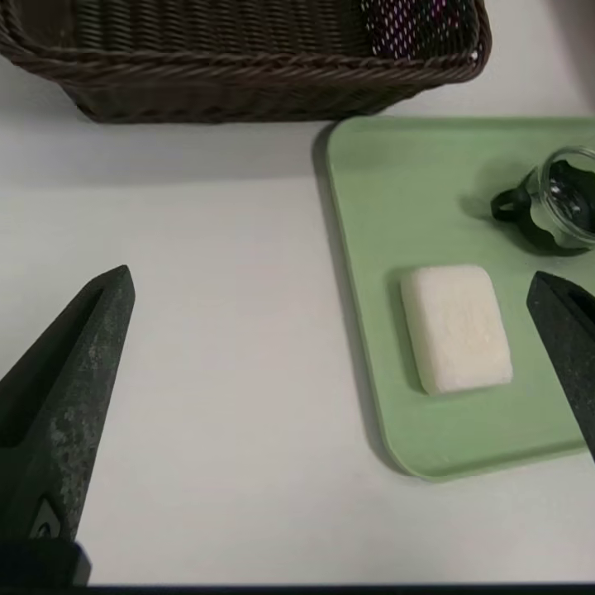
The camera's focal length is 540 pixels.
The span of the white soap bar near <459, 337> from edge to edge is 6 cm.
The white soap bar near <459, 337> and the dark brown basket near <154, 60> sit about 25 cm from each other.
